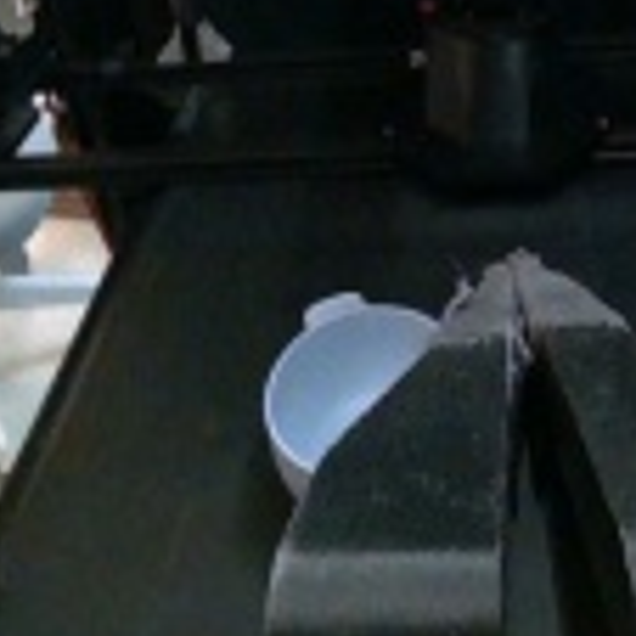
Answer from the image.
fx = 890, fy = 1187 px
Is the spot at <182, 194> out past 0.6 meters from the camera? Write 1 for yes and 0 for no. 1
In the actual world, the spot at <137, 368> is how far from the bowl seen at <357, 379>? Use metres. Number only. 0.170
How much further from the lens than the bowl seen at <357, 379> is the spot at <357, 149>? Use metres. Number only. 0.218
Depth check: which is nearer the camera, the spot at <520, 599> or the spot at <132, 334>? spot at <520, 599>
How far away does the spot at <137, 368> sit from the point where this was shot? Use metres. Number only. 0.671
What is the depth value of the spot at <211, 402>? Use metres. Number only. 0.638
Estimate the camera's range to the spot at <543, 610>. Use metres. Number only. 0.485
